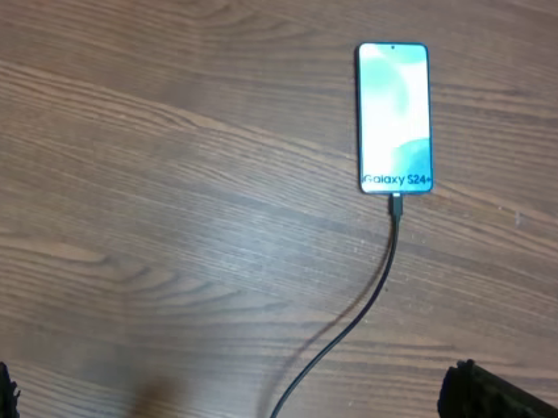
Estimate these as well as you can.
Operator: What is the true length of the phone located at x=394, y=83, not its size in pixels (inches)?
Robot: Approx. 6.2 inches.
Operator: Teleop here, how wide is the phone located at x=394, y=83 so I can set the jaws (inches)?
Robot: Approx. 2.9 inches.
